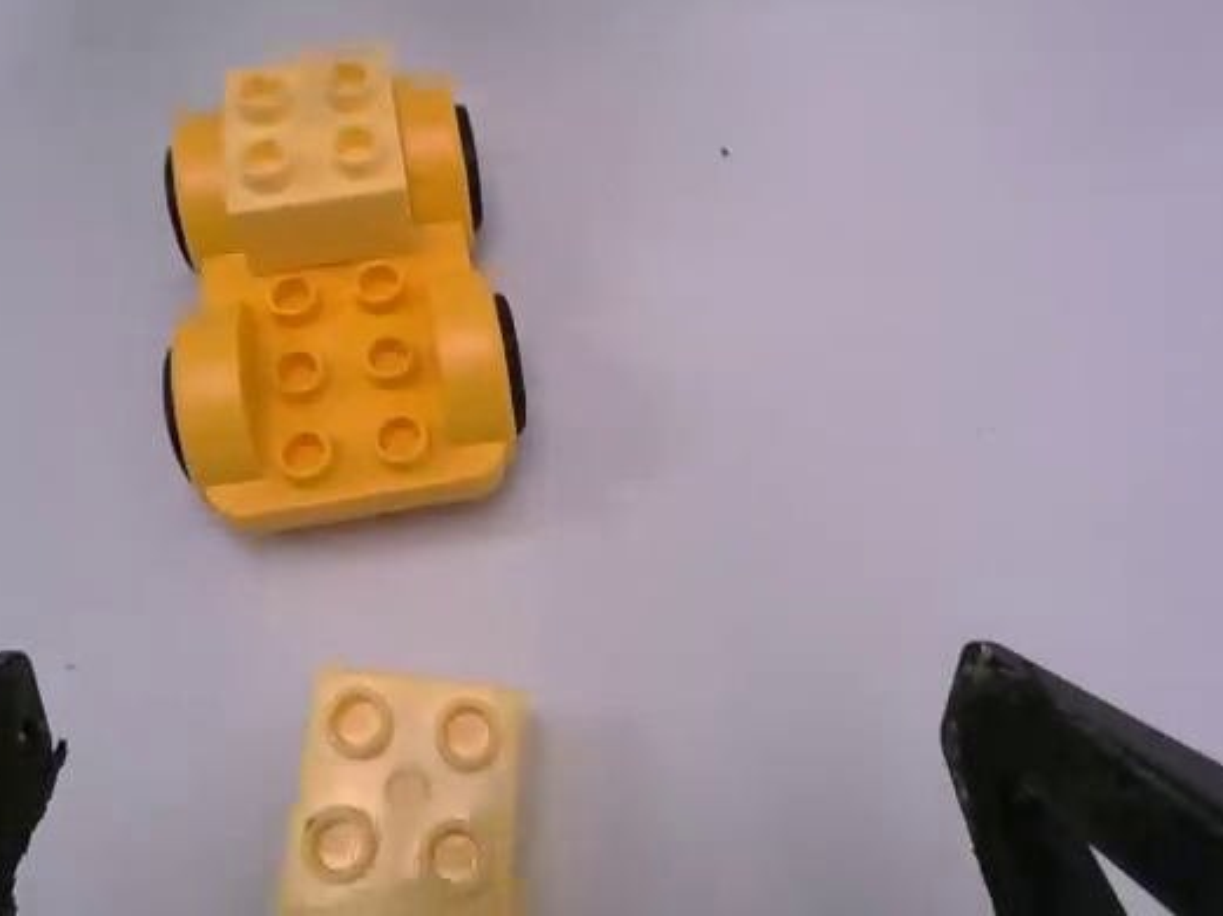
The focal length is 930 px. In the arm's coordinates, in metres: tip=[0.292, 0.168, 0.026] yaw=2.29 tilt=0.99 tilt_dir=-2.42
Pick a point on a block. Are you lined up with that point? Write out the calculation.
Block: at (402, 820)
Going straight down, the gripper lands at: (501, 760)
Gap right in the picture ≈ -0.014 m
Gap up in the picture ≈ -0.007 m
Picture right, in the arm's axes = (cos(yaw), sin(yaw)) = (cos(2.29), sin(2.29)) = (-0.659, 0.752)
Picture up, in the arm's axes = (-sin(yaw), cos(yaw)) = (-0.752, -0.659)
Move = gap right · picture right + gap up · picture up = -0.014 · (-0.659, 0.752) + (-0.007) · (-0.752, -0.659) = (0.014, -0.006) m
Target = tip + move = (0.292, 0.168) + (0.014, -0.006) = (0.306, 0.162) m
Distance to move = √(0.014² + (-0.006)²) = 0.015 m
Lined up (within 0.02 m)? 0.015 < 0.02, so yes
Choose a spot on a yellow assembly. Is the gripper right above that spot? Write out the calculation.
Yellow assembly: at (343, 381)
Going straight down, the gripper lands at: (501, 760)
Gap right in the picture ≈ -0.028 m
Gap up in the picture ≈ 0.063 m
Picture right, in the arm's axes = (cos(yaw), sin(yaw)) = (cos(2.29), sin(2.29)) = (-0.659, 0.752)
Picture up, in the arm's axes = (-sin(yaw), cos(yaw)) = (-0.752, -0.659)
Move = gap right · picture right + gap up · picture up = -0.028 · (-0.659, 0.752) + 0.063 · (-0.752, -0.659) = (-0.029, -0.063) m
Target = tip + move = (0.292, 0.168) + (-0.029, -0.063) = (0.263, 0.105) m
Distance to move = √((-0.029)² + (-0.063)²) = 0.069 m
Lined up (within 0.02 m)? 0.069 ≥ 0.02, so no
